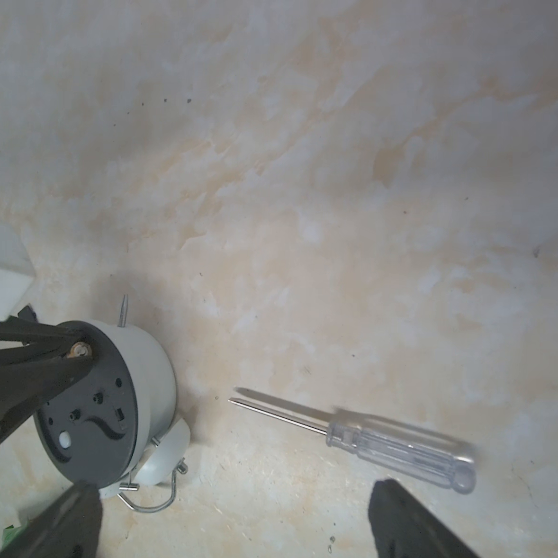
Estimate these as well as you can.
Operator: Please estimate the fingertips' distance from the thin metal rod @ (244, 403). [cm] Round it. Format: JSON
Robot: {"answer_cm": 13}
